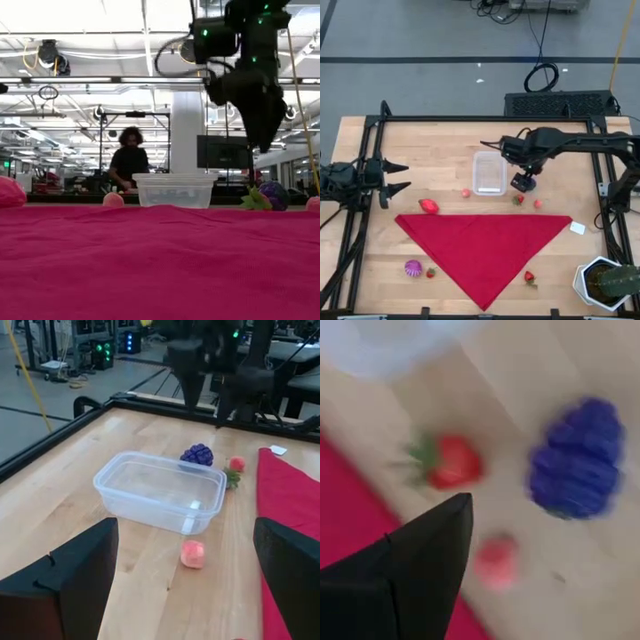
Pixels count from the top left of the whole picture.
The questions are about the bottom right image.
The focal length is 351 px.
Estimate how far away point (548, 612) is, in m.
0.250
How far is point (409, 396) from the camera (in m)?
0.194
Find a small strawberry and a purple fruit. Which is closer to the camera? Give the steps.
Small strawberry: pixel (449, 461), depth ≈ 19.6 cm
Purple fruit: pixel (576, 459), depth ≈ 16.7 cm
Compare the depths: 16.7 < 19.6
Closer to the camera: purple fruit
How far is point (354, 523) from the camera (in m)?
0.218
